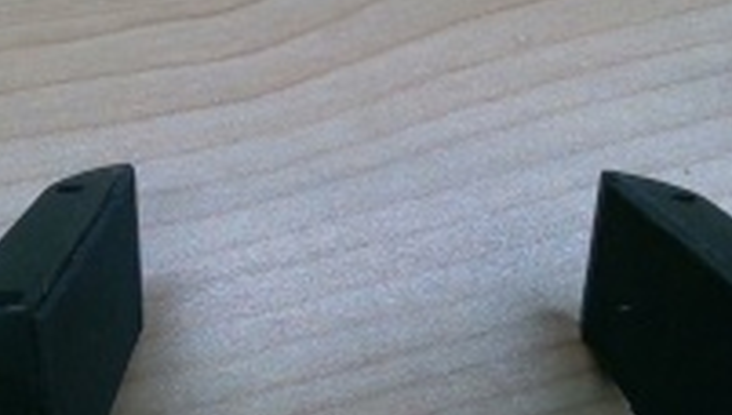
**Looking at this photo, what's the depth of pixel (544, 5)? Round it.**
Approx. 14cm

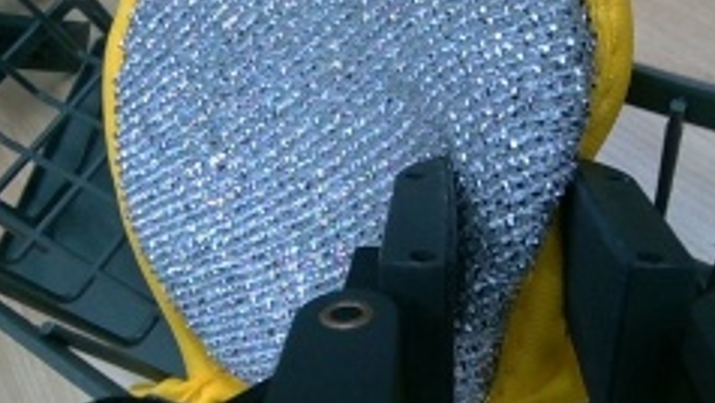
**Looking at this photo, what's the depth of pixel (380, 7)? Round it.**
Approx. 10cm

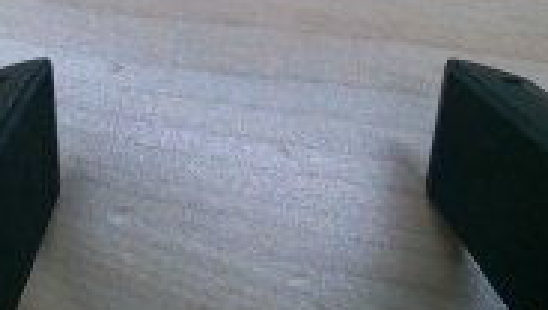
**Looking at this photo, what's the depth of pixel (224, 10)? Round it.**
Approx. 12cm

